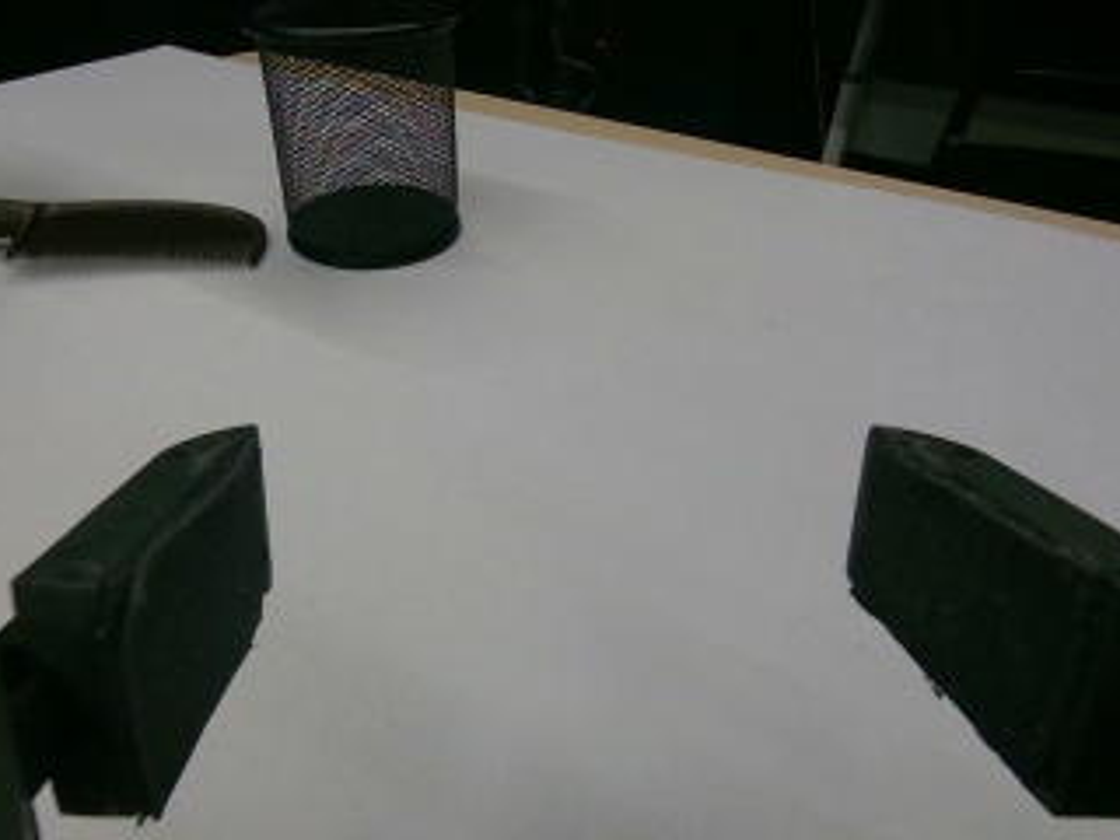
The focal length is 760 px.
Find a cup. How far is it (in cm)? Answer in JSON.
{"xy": [355, 54], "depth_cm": 28.2}
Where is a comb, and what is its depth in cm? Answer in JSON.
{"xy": [71, 229], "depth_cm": 34.8}
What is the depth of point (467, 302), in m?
0.32
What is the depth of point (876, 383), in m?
0.27
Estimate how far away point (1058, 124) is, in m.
1.33
